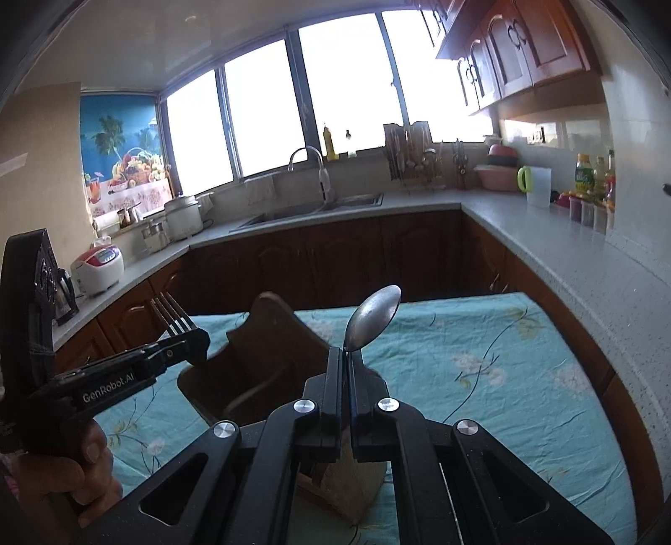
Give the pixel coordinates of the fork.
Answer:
[172, 312]

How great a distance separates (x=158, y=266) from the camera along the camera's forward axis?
41.88 inches

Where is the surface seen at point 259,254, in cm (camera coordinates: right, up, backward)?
(-40.1, 16.3, -122.7)

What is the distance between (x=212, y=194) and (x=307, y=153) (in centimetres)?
79.4

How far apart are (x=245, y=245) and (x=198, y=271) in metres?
0.393

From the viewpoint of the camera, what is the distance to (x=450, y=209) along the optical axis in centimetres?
96.9

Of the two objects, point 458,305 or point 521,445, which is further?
point 458,305

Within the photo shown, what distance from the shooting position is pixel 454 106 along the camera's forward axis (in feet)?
4.243

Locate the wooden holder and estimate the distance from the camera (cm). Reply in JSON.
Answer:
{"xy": [260, 356], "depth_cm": 18.2}

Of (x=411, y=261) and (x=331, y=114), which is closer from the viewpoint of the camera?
(x=411, y=261)

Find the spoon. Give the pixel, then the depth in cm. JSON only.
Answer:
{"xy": [373, 317], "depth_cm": 11.2}

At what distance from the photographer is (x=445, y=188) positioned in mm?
1284

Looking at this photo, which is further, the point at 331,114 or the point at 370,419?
the point at 331,114

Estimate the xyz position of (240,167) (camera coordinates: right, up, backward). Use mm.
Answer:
(-791, 939, -1761)

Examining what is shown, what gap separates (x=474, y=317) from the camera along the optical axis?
0.367 metres

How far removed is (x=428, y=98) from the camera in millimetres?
1312

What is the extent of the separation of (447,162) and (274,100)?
51.45 inches

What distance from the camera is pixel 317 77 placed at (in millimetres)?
1364

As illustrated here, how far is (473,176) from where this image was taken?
122.3cm

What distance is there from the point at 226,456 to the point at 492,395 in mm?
286
